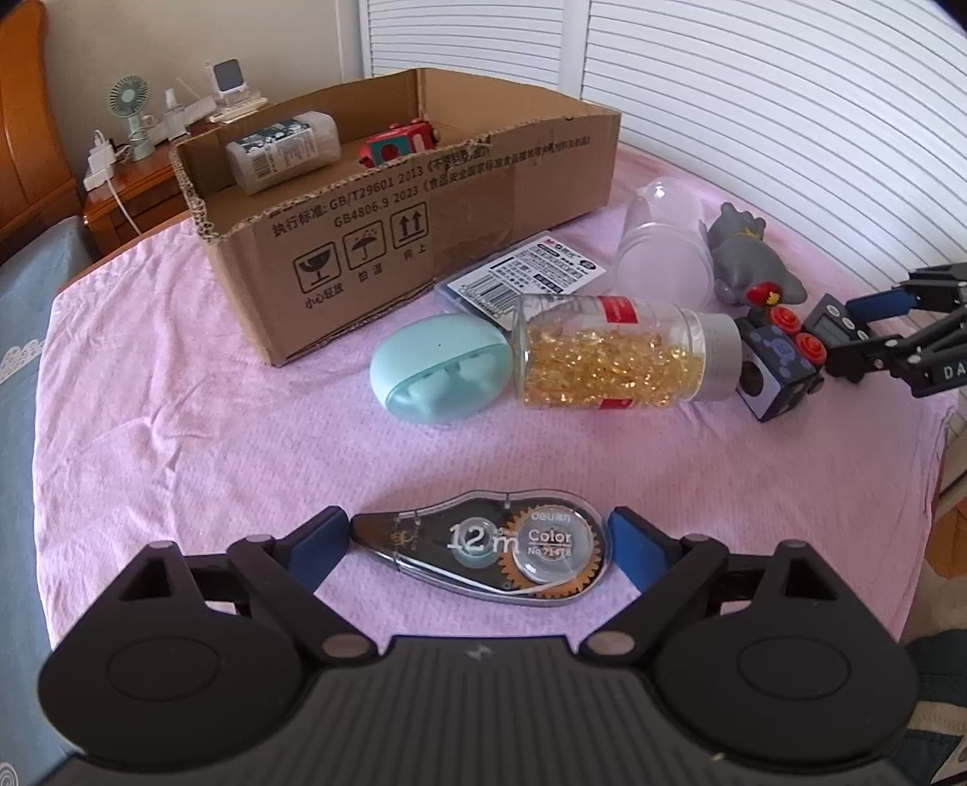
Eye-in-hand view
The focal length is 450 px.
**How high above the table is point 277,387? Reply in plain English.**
Point 277,387 is 0.000 m above the table.

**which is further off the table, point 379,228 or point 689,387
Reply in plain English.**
The one that's higher is point 379,228.

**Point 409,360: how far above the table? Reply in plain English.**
Point 409,360 is 0.020 m above the table.

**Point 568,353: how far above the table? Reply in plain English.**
Relative to the table, the height of point 568,353 is 0.035 m.

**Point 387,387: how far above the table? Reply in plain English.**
Point 387,387 is 0.016 m above the table.

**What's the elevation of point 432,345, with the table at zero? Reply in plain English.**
Relative to the table, the height of point 432,345 is 0.021 m.

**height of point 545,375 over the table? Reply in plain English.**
Relative to the table, the height of point 545,375 is 0.027 m.

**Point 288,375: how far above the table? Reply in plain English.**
Point 288,375 is 0.000 m above the table.

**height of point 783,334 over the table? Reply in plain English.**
Relative to the table, the height of point 783,334 is 0.027 m.

